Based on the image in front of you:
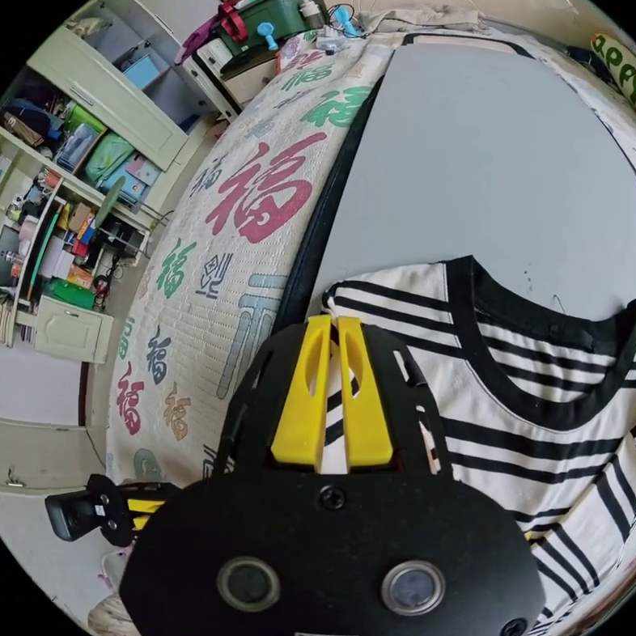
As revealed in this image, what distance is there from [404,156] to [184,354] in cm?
47.0

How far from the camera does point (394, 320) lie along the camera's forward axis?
215 mm

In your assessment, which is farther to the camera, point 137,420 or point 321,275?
point 137,420

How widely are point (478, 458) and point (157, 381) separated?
1.686ft

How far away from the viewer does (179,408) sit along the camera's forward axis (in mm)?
332

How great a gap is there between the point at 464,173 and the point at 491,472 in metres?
0.347

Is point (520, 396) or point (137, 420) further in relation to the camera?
point (137, 420)

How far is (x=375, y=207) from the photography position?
0.264 meters

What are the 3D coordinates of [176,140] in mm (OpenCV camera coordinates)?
(-1587, -1936, 1777)

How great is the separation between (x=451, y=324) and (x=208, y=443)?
35.5 centimetres

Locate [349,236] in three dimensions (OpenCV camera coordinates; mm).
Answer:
(37, -99, 266)

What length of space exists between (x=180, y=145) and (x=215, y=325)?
2.813 meters

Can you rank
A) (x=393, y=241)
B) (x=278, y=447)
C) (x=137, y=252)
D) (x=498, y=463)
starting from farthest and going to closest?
1. (x=137, y=252)
2. (x=393, y=241)
3. (x=498, y=463)
4. (x=278, y=447)

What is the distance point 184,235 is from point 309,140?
13.90 inches

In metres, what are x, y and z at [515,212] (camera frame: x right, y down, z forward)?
(0.230, -0.126, 0.188)

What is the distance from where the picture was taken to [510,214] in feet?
0.625

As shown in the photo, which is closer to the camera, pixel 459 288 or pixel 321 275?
pixel 459 288

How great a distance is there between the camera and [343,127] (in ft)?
1.172

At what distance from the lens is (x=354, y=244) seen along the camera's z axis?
0.261m

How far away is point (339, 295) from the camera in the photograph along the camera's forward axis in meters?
0.232

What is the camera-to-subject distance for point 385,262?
0.784 feet

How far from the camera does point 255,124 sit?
521 millimetres

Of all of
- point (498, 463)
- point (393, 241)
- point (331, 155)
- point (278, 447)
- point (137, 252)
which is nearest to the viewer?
point (278, 447)
